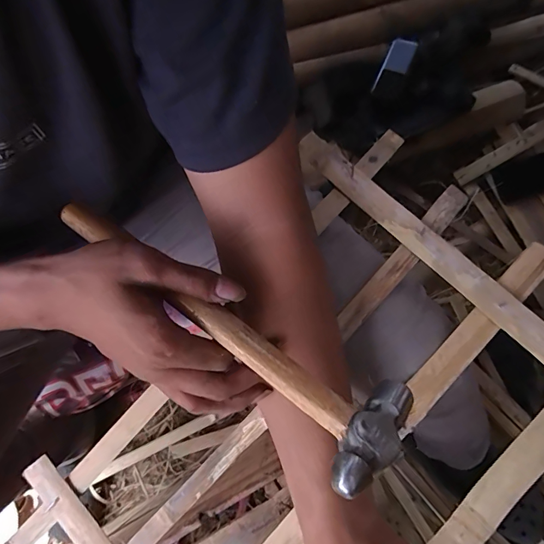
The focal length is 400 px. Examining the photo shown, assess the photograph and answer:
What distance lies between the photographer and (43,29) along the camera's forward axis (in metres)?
0.184

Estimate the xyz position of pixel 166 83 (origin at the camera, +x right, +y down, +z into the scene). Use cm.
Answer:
(-6.0, -10.7, 22.5)

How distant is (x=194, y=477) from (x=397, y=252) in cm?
25.5

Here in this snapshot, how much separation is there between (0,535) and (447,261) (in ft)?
2.872

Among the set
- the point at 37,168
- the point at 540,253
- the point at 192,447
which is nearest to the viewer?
the point at 37,168

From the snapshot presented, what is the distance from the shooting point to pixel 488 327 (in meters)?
0.318

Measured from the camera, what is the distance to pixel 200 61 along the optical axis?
212 millimetres

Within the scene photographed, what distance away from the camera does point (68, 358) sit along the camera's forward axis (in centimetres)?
54.2

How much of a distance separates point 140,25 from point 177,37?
0.065ft

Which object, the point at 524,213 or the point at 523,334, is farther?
the point at 524,213

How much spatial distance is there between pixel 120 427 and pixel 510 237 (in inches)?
30.90

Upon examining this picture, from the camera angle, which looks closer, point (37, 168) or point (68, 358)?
point (37, 168)

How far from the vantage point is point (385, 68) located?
29.36 inches

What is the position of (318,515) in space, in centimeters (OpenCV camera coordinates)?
(3.2, 16.8, 27.4)

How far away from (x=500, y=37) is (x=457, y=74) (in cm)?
22.3

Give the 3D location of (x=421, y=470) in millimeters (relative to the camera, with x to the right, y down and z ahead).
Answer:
(268, 355, 710)

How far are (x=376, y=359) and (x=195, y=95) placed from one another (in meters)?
0.239

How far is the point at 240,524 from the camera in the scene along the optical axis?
42.1 centimetres

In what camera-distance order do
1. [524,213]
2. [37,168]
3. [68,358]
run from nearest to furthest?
[37,168]
[68,358]
[524,213]

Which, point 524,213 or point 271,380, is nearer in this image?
point 271,380

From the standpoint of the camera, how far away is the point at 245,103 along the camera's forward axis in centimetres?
22.7

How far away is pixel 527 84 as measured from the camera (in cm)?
79.5

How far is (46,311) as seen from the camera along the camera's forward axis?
0.244 metres
